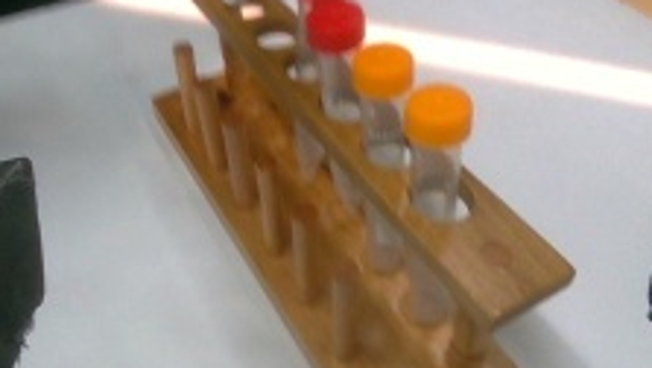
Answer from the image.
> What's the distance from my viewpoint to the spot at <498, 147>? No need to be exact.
Somewhere near 37 cm.
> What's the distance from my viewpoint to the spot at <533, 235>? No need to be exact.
Somewhere near 21 cm.
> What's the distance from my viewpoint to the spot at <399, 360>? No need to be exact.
Somewhere near 26 cm.
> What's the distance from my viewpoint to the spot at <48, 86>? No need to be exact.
Somewhere near 40 cm.
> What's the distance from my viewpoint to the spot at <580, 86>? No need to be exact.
Somewhere near 40 cm.
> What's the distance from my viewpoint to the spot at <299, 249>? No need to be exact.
Somewhere near 25 cm.
